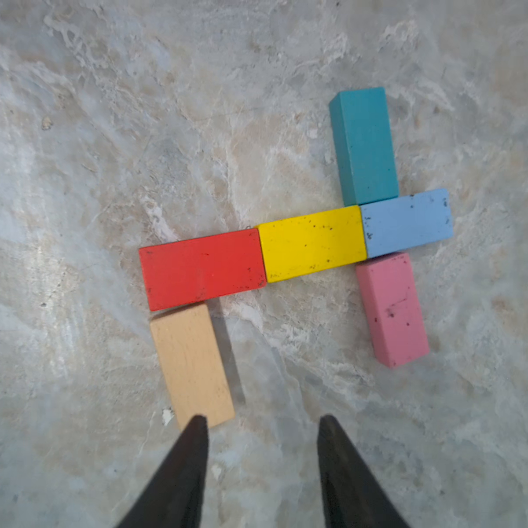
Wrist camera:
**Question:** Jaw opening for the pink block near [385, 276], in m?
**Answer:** 0.032 meters

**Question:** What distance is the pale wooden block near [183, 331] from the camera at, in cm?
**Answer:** 15.1 centimeters

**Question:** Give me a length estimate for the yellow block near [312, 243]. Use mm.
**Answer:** 60 millimeters

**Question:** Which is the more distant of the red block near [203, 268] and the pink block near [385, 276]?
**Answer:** the pink block

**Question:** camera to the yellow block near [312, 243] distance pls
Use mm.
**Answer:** 163 millimeters

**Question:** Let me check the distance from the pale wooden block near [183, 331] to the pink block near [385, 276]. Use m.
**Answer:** 0.118 meters

